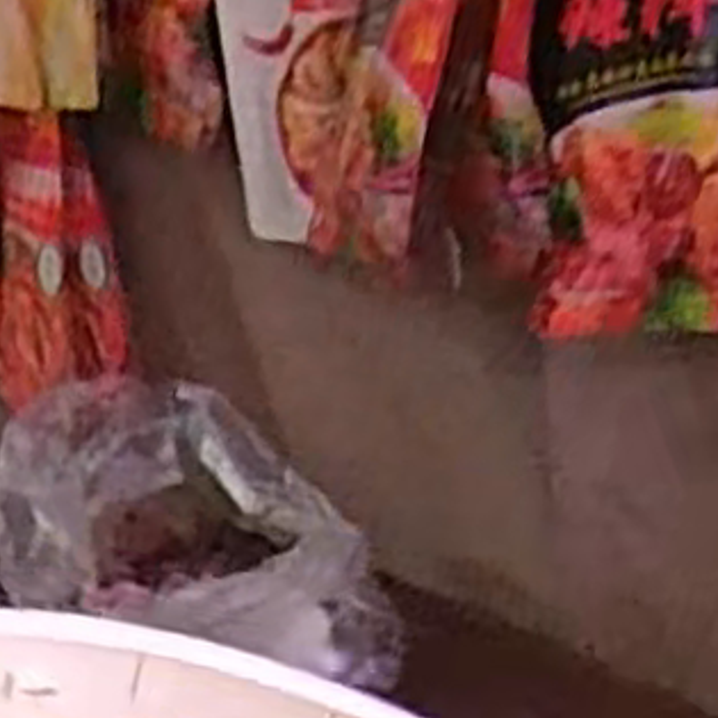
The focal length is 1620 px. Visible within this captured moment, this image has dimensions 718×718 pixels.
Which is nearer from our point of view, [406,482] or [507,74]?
[507,74]

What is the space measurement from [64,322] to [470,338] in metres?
0.406

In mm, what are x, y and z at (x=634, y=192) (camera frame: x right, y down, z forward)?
(113, -67, 671)

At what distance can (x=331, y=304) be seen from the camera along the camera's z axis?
97.5cm

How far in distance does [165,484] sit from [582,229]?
38.1cm

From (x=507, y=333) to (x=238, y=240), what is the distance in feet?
0.762

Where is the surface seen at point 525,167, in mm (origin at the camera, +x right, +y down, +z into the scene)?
(73, -83, 721)

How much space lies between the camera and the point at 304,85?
2.848ft

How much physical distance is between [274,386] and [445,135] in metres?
0.342

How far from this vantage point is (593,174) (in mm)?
680

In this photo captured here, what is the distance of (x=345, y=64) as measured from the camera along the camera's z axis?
2.782 ft

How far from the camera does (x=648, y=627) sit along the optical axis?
0.870m

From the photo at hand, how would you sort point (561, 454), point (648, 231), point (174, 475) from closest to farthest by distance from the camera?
point (648, 231), point (561, 454), point (174, 475)

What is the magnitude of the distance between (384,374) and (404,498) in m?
0.087

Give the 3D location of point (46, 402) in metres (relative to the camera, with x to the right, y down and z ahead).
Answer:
(-0.197, 0.028, 1.027)

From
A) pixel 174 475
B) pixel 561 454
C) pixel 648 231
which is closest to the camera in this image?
pixel 648 231

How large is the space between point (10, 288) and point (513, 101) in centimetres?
55.2

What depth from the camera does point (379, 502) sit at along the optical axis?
1.025m

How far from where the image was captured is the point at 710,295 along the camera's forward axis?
682 mm

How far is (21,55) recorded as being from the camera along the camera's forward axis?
110.4 centimetres

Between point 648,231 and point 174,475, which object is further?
point 174,475

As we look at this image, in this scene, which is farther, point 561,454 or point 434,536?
point 434,536

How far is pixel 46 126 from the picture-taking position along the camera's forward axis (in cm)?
110.4
